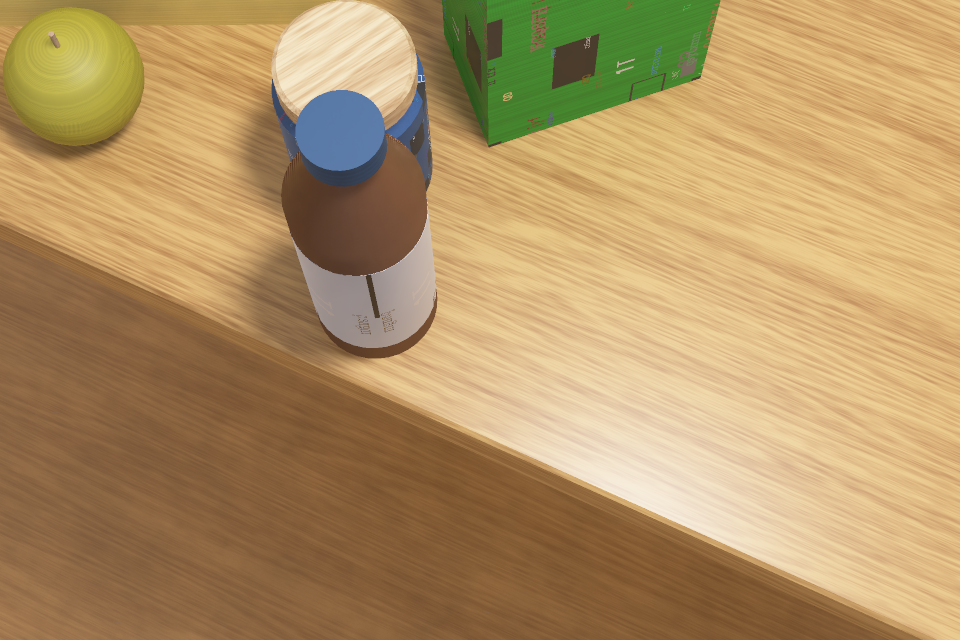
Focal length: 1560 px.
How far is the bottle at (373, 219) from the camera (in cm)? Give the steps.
Actual span: about 5.1 cm
Opposite edges: (294, 244), (426, 203)
Apparent span = sqrt((426 - 294)^2 + (244 - 203)^2) = 138 px
Depth = focal length * actual span / apparent span = 1560 * 5.1 / 138 = 57.7 cm
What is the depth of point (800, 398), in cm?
66.8
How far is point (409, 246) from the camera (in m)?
0.578
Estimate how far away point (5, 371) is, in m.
1.538
